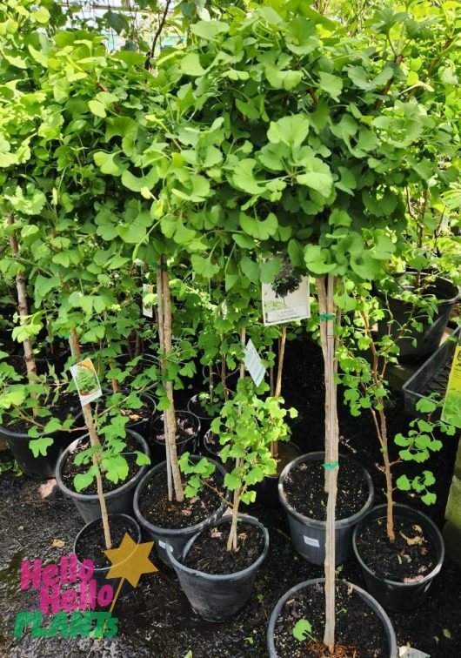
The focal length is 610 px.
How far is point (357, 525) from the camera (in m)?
1.835
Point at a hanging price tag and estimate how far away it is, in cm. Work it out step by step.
Location: (254, 363)
Edges: (248, 341), (259, 384)
Apparent span = √((259 - 248)² + (384 - 341)²) = 44 px
Real span ≈ 11.3 cm
Depth = focal length · real span / apparent span = 610 · 11.3 / 44 = 156.7 cm
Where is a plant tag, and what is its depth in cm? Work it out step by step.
Location: (285, 296)
Edges: (280, 324), (287, 258)
Apparent span = √((287 - 280)² + (324 - 258)²) = 66 px
Real span ≈ 15.5 cm
Depth = focal length · real span / apparent span = 610 · 15.5 / 66 = 143.3 cm
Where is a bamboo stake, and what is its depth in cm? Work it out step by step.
Location: (330, 459)
Edges: (330, 274), (332, 653)
Apparent span = √((332 - 330)² + (653 - 274)²) = 379 px
Real span ≈ 90.5 cm
Depth = focal length · real span / apparent span = 610 · 90.5 / 379 = 145.7 cm
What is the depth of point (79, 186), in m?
1.453
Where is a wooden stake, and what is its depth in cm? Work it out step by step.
Location: (170, 392)
Edges: (163, 256), (178, 501)
Apparent span = √((178 - 163)² + (501 - 256)²) = 245 px
Real span ≈ 75.3 cm
Depth = focal length · real span / apparent span = 610 · 75.3 / 245 = 187.5 cm
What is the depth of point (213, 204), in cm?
117.6
